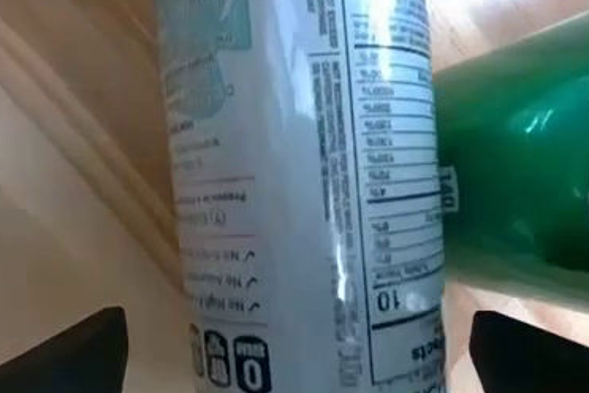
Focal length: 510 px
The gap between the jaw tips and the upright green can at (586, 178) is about 2.2 inches.
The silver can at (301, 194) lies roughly 1.4 inches from the fingertips.
